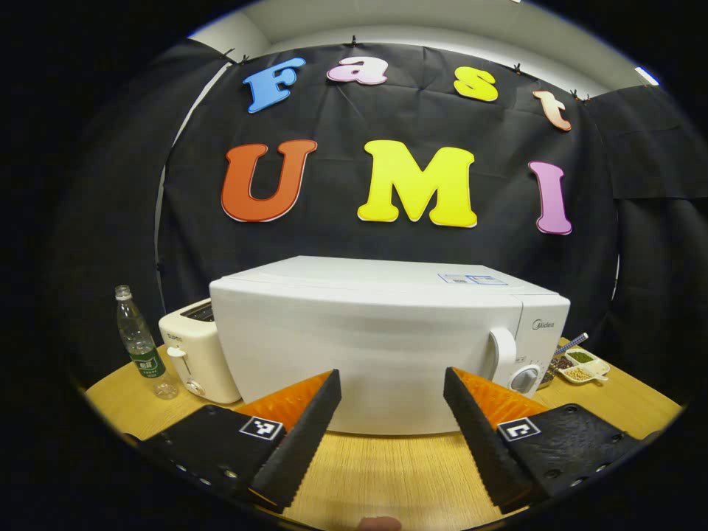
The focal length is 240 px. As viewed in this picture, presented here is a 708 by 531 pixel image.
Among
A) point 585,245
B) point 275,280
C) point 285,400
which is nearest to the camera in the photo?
point 285,400

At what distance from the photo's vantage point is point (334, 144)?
1.979ft

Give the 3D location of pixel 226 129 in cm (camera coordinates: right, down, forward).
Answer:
(-47.4, -52.7, 60.0)

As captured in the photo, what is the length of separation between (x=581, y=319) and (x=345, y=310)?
909 mm

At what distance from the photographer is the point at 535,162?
0.515 metres

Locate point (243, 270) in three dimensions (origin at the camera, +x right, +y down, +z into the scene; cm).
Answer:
(-32.5, 1.4, 63.8)

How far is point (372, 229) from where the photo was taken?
61.6cm

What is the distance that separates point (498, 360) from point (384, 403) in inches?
4.99

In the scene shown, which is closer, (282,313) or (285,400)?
(285,400)

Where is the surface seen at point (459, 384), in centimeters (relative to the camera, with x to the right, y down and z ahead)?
(5.6, 7.7, 10.8)

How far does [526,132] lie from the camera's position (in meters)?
0.517

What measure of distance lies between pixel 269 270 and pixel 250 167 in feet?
1.678

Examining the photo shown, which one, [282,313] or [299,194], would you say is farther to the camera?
[299,194]

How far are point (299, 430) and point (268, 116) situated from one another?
0.872 meters

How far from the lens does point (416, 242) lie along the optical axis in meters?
0.609

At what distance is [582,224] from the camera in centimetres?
50.9

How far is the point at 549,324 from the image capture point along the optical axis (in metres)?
0.170

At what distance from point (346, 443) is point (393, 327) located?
7.91 inches

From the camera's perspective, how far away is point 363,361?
0.199 metres

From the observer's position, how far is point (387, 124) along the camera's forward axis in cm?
58.6

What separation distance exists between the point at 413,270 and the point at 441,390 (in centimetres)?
19.6

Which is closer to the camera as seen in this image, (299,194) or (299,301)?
(299,301)

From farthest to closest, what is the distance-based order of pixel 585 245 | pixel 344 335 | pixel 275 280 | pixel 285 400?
pixel 585 245 → pixel 275 280 → pixel 344 335 → pixel 285 400
